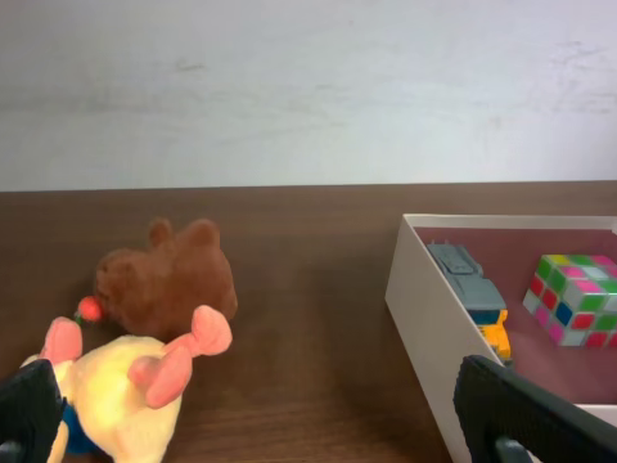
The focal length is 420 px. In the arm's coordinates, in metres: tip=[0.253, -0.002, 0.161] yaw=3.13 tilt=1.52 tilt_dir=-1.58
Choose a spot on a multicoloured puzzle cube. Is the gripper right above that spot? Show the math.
Multicoloured puzzle cube: at (588, 301)
Going straight down, the gripper lands: below the picture
Offset right in the picture ≈ 0.257 m
Offset up in the picture ≈ 0.191 m
Picture right, in the arm's axes = (cos(yaw), sin(yaw)) = (cos(3.13), sin(3.13)) = (-1.000, 0.012)
Picture up, in the arm's axes = (-sin(yaw), cos(yaw)) = (-0.012, -1.000)
Move = offset right × picture right + offset up × picture up = 0.257 × (-1.000, 0.012) + 0.191 × (-0.012, -1.000) = (-0.259, -0.188) m
Goal = tip + move = (0.253, -0.002) + (-0.259, -0.188) = (-0.006, -0.190) m
Distance to move = √((-0.259)² + (-0.188)²) = 0.320 m
Lined up (within 0.02 m)? 0.320 ≥ 0.02, so no
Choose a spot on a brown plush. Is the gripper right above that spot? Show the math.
Brown plush: at (162, 281)
Going straight down, the gripper lands: below the picture
Offset right in the picture ≈ -0.075 m
Offset up in the picture ≈ 0.197 m
Picture right, in the arm's axes = (cos(yaw), sin(yaw)) = (cos(3.13), sin(3.13)) = (-1.000, 0.012)
Picture up, in the arm's axes = (-sin(yaw), cos(yaw)) = (-0.012, -1.000)
Move = offset right × picture right + offset up × picture up = -0.075 × (-1.000, 0.012) + 0.197 × (-0.012, -1.000) = (0.073, -0.198) m
Goal = tip + move = (0.253, -0.002) + (0.073, -0.198) = (0.326, -0.200) m
Distance to move = √(0.073² + (-0.198)²) = 0.211 m
Lined up (within 0.02 m)? 0.211 ≥ 0.02, so no
